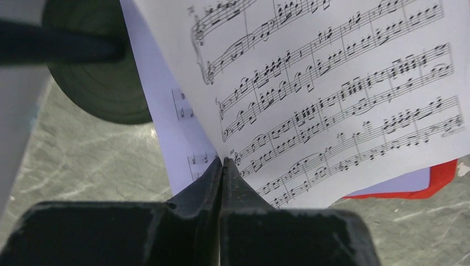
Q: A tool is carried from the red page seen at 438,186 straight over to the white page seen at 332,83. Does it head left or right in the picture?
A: left
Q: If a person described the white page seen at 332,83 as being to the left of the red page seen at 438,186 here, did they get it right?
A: yes
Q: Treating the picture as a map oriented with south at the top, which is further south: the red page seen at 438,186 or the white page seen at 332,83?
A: the white page
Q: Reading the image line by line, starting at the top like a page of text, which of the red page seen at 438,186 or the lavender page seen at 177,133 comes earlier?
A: the lavender page
